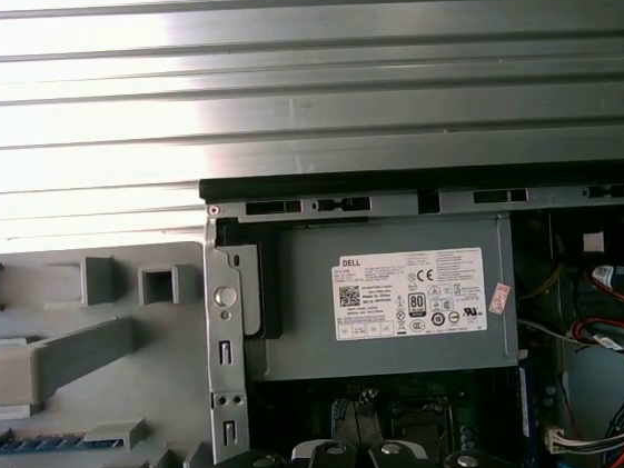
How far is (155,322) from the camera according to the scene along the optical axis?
37.3cm

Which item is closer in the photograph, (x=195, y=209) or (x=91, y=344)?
(x=91, y=344)

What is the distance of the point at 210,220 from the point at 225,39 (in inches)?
9.53

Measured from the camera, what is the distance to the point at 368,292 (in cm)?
22.2

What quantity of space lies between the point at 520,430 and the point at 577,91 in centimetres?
29.5

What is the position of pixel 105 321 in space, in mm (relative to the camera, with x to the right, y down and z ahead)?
(-160, 68, 344)

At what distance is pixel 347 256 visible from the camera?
0.22 m

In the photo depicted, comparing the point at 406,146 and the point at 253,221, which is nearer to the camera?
the point at 253,221

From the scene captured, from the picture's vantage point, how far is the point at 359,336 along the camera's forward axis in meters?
0.22

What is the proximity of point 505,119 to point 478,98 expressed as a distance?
3.0cm

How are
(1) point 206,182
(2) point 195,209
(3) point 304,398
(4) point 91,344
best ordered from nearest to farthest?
(1) point 206,182 → (4) point 91,344 → (3) point 304,398 → (2) point 195,209

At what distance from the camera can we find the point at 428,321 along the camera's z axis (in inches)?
8.69

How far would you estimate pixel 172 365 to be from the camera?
37.1 cm

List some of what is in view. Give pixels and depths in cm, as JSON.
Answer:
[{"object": "grey fixture tray", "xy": [106, 358], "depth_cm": 32.7}]

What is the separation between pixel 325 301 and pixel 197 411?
0.699ft

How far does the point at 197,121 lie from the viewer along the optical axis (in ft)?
1.27

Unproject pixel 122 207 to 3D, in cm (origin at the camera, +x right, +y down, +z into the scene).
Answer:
(-16.3, -2.3, 38.5)

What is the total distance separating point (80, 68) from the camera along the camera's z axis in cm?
39.3
